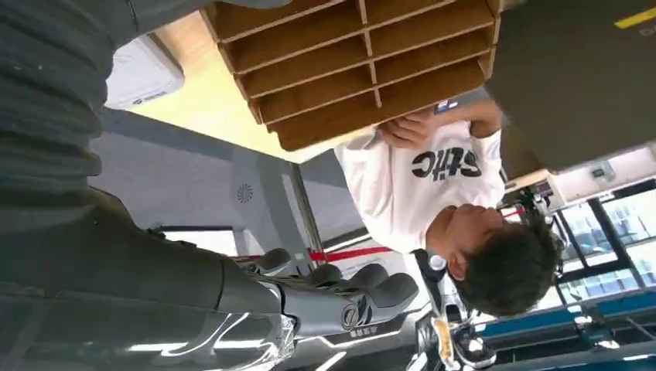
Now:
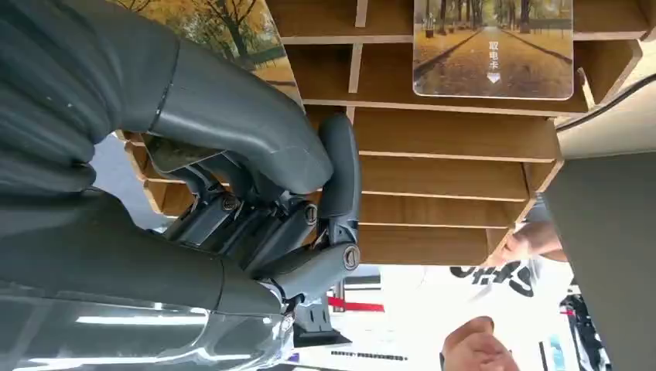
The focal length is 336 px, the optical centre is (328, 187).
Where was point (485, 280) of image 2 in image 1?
[442, 176]
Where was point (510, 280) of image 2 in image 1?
[461, 168]
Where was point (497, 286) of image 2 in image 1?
[450, 176]
